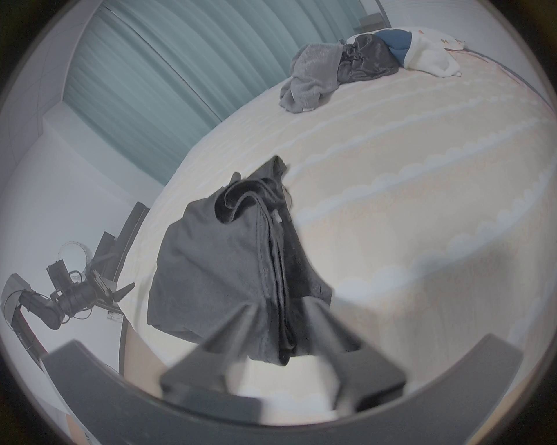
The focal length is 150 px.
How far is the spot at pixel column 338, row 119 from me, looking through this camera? Maybe 0.199 m.
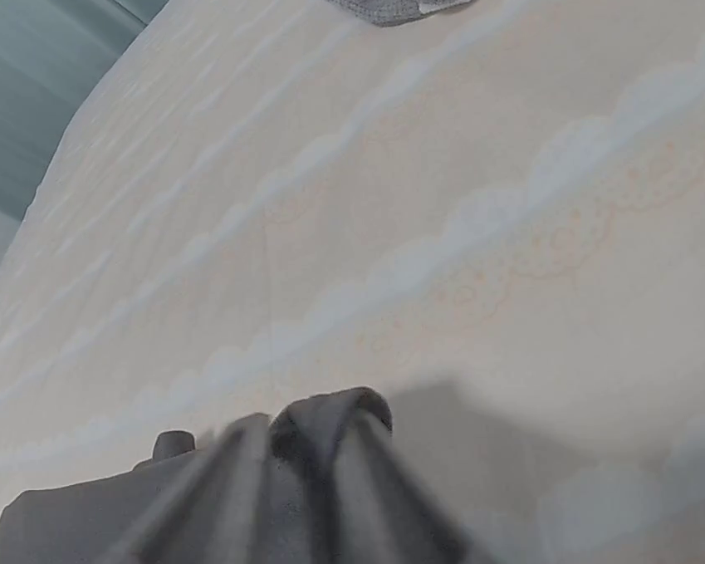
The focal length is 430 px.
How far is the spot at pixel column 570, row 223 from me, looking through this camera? Maybe 0.104 m.
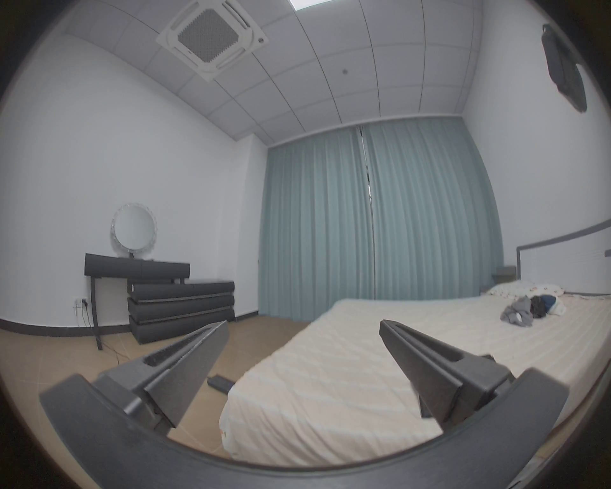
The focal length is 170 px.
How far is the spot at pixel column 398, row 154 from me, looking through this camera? Maybe 1.849 m.
